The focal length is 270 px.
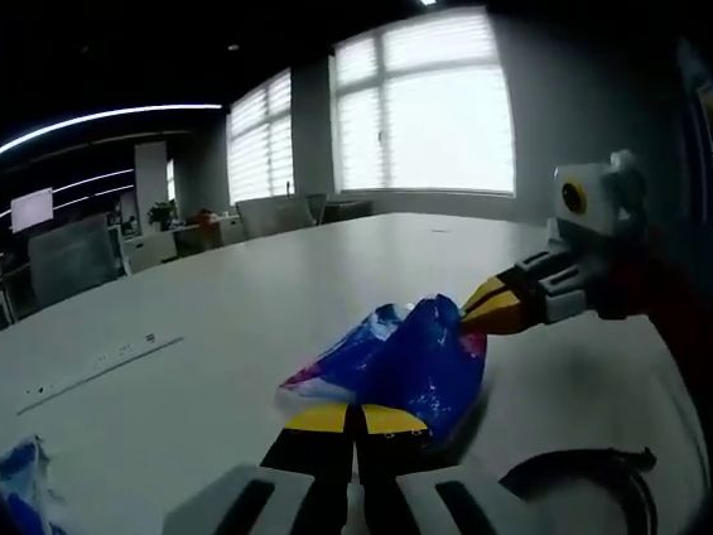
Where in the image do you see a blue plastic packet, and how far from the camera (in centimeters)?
(404,361), 14.3 centimeters

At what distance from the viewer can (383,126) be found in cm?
217.4

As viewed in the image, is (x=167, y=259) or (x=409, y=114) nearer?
(x=409, y=114)

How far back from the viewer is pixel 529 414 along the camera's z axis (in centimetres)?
14.6

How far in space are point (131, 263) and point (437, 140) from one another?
3155mm

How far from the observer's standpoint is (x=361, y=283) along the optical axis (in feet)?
1.462

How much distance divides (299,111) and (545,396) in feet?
10.810

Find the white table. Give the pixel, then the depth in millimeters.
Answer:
(253, 300), 394 millimeters

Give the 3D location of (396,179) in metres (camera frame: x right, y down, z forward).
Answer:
(0.348, -0.767, 2.240)

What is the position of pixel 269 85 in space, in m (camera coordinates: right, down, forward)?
(-1.242, -2.599, 3.022)

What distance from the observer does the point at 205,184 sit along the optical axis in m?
4.498

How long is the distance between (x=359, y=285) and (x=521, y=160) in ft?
5.795

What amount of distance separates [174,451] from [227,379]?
0.092m

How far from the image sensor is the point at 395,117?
2.080m

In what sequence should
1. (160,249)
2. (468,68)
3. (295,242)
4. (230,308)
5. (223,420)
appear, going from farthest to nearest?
(160,249) → (468,68) → (295,242) → (230,308) → (223,420)

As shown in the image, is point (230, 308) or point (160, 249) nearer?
point (230, 308)

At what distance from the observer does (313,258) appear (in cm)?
64.0

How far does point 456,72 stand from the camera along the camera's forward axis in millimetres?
1619

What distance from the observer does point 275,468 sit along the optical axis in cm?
5.7
